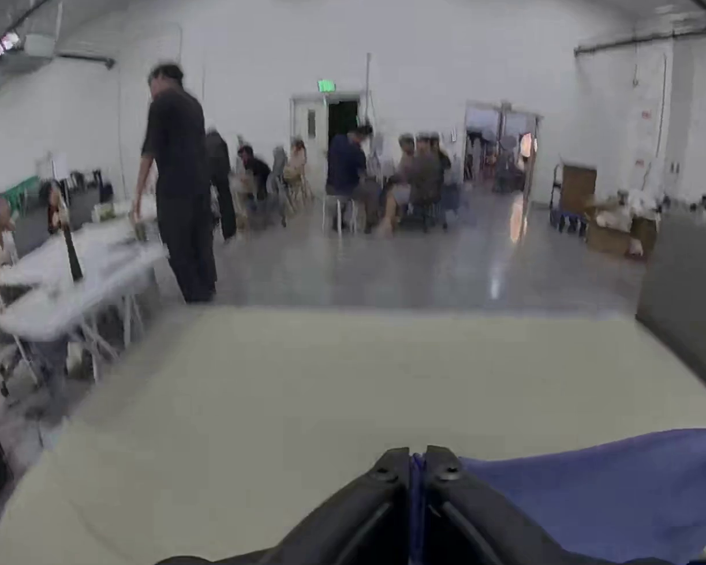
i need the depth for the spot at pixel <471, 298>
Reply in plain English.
I'd say 2.69 m.

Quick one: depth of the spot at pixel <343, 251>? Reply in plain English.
It's roughly 3.70 m from the lens.

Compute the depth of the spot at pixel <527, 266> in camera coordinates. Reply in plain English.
Approximately 3.30 m.

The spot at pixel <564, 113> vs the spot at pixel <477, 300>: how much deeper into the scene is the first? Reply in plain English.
Estimated 2.87 m.

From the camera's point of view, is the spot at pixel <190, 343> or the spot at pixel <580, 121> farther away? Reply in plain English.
The spot at pixel <580, 121> is more distant.

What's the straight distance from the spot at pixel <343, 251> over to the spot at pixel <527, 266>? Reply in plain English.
Best guess: 2.07 m.

